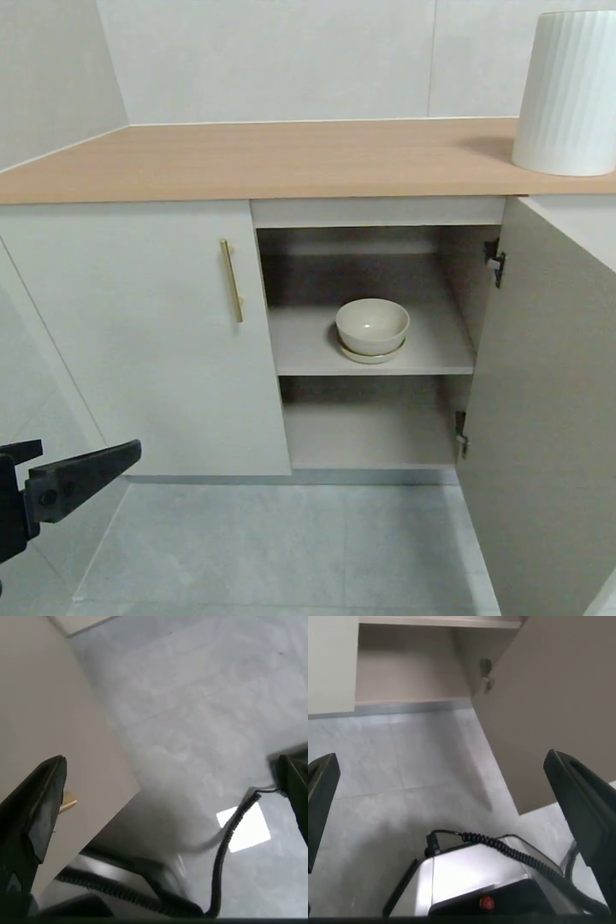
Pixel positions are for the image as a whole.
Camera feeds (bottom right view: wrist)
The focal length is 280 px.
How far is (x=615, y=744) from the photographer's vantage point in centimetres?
54.3

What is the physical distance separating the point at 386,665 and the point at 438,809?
45.4 centimetres

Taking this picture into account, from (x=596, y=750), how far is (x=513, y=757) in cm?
22.3

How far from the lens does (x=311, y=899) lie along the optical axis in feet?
2.041

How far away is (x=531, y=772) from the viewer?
0.721m

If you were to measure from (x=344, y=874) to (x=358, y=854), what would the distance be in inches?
2.39

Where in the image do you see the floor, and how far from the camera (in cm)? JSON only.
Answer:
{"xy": [406, 799], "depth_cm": 81.5}

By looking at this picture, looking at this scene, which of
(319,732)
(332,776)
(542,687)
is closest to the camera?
(332,776)

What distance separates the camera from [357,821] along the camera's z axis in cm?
73.7

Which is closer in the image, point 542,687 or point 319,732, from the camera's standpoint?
point 542,687

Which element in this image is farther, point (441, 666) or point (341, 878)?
point (441, 666)

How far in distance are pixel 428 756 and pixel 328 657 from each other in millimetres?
434

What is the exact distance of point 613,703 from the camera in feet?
1.752

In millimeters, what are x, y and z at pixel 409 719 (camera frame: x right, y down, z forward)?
(-179, -168, 922)

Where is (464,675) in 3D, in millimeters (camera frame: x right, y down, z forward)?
(5, -297, 888)

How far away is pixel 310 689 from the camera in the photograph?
0.607 m

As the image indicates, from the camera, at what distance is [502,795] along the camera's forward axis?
95.3cm

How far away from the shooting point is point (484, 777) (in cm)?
95.2
